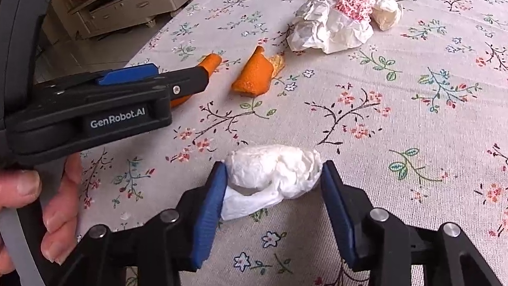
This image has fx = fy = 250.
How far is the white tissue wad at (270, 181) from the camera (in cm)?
12.1
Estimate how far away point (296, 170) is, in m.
0.11
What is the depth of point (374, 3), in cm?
19.3
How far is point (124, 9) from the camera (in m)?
1.54
